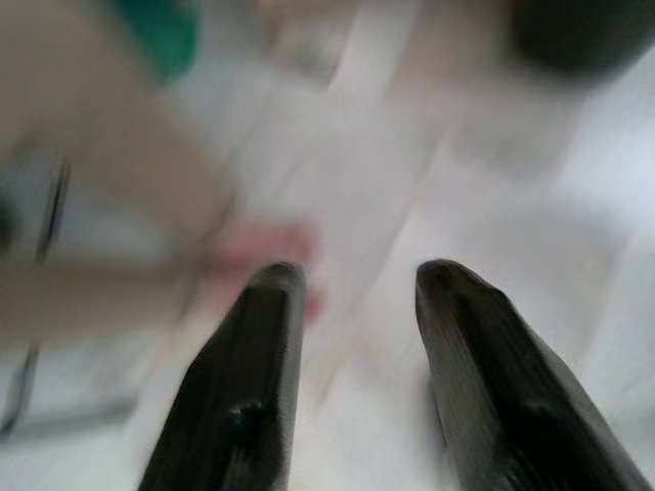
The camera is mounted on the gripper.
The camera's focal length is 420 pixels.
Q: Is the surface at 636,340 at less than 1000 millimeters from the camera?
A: yes
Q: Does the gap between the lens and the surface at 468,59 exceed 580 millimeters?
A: yes
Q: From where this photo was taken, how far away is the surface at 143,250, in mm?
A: approx. 861 millimeters
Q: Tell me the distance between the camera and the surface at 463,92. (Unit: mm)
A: approx. 802 millimeters
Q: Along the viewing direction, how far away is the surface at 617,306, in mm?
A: approx. 622 millimeters
